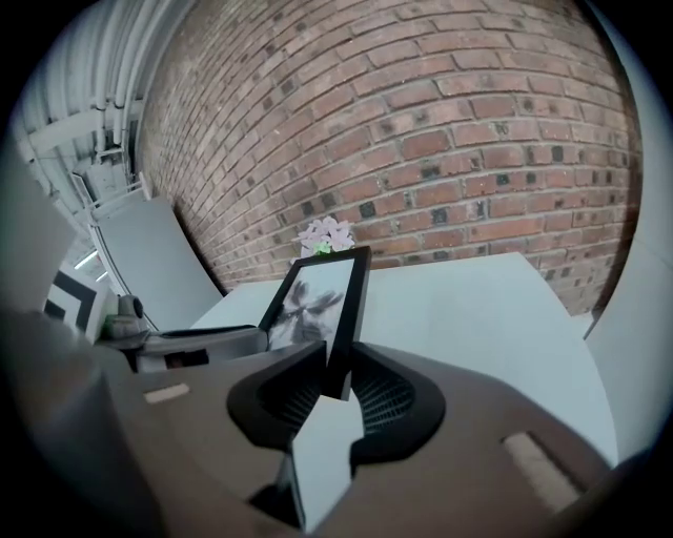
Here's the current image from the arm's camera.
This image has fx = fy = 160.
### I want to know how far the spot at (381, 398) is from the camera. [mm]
about 72mm

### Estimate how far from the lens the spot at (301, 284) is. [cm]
about 17.2cm

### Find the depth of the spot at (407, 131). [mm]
about 271mm

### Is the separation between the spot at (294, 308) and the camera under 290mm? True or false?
true

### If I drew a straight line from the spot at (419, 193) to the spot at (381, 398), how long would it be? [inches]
about 15.6in

